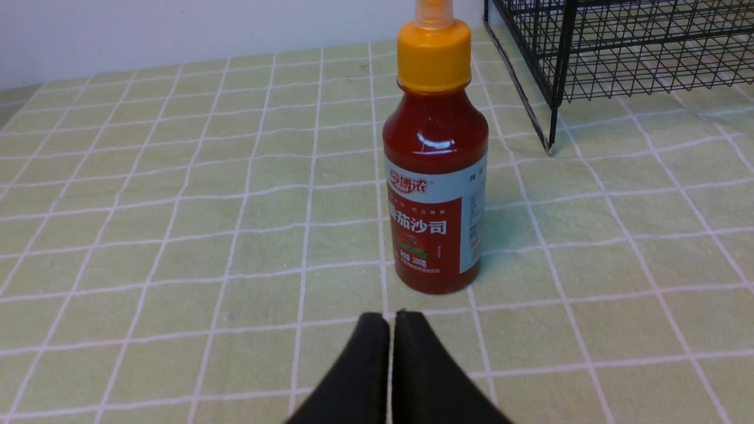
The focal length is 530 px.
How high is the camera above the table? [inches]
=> The camera is 9.1 inches above the table.
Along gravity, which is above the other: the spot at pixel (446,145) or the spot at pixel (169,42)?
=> Of the spot at pixel (446,145) and the spot at pixel (169,42), the spot at pixel (446,145) is higher.
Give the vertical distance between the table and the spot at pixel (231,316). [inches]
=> The spot at pixel (231,316) is 0.0 inches above the table.
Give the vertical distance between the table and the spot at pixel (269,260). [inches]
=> Relative to the table, the height of the spot at pixel (269,260) is 0.0 inches.
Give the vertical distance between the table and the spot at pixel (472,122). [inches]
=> Measured up from the table, the spot at pixel (472,122) is at 4.0 inches.
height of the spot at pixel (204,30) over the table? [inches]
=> Relative to the table, the height of the spot at pixel (204,30) is 1.2 inches.
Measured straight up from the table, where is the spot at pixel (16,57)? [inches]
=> Measured up from the table, the spot at pixel (16,57) is at 1.2 inches.
